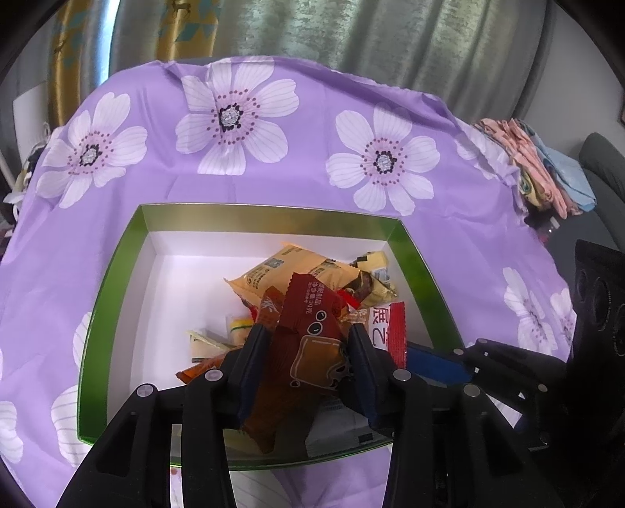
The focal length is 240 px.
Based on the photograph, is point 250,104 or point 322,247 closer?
point 322,247

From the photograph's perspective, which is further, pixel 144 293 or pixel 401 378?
pixel 144 293

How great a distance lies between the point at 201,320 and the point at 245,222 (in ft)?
0.321

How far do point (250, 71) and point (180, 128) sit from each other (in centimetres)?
15.5

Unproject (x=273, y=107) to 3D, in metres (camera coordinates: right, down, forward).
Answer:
(-0.063, -0.270, 0.339)

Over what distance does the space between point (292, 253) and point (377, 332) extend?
0.105 meters

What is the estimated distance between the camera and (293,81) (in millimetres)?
326

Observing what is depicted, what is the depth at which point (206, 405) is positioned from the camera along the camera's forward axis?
60 mm

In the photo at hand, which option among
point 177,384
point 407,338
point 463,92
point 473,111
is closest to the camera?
point 177,384

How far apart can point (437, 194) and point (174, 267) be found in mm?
481

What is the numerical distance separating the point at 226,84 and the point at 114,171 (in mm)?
241

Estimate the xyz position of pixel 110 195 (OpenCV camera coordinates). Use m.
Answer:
(-0.290, -0.104, 0.249)

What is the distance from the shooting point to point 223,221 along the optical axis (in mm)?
209

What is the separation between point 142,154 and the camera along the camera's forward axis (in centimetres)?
32.4

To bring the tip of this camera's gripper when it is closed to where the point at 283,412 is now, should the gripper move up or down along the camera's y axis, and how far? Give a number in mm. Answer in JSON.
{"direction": "down", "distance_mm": 43}

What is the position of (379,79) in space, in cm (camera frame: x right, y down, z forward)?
(25.8, -69.8, 67.1)

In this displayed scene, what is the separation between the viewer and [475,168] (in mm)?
412

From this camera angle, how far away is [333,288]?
20.0cm

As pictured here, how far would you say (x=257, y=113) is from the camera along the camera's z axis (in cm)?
33.9

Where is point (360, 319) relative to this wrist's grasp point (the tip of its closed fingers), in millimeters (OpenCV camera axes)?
(28, -6, 0)

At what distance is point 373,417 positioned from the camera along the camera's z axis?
0.215 feet

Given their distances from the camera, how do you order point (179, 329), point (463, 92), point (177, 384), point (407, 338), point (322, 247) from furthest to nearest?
point (463, 92)
point (322, 247)
point (407, 338)
point (179, 329)
point (177, 384)

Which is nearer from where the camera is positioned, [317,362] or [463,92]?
[317,362]

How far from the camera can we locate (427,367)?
118mm

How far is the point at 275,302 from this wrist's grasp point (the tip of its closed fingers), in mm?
25

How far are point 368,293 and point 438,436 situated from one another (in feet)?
0.497

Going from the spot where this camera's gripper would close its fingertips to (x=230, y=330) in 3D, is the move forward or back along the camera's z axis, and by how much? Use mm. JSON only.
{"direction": "forward", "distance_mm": 67}
